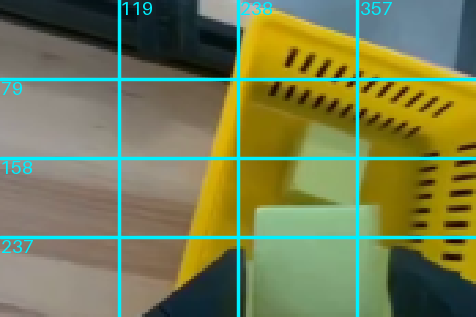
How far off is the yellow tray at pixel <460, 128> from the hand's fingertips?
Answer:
13.0cm
